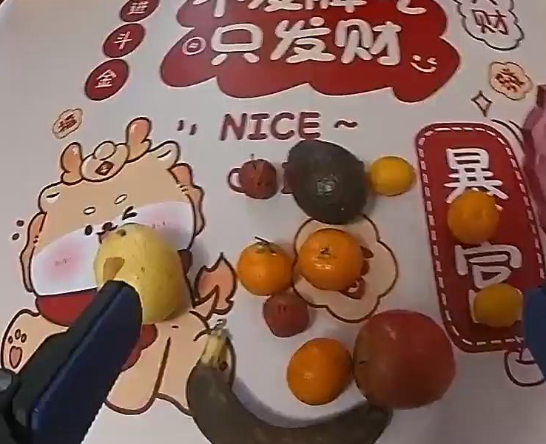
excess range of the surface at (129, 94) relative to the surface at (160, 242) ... 13.9 cm
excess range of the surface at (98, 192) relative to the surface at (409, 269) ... 6.6 cm
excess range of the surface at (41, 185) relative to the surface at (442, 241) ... 7.3 cm
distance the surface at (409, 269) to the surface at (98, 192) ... 27.7 cm
